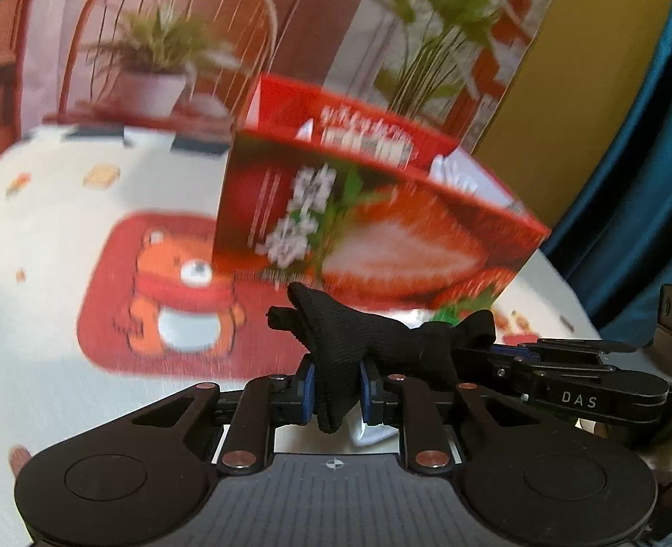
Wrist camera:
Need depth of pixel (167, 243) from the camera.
Pixel (167, 243) sits about 26.5 cm away.
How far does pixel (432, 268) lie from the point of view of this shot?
Somewhere near 29.2 cm.
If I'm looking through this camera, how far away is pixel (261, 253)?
25.4 cm.
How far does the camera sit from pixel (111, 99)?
Roughly 45.6 cm.
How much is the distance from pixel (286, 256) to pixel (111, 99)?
Roughly 54.6 cm in a straight line.
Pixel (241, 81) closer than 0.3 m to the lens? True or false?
false
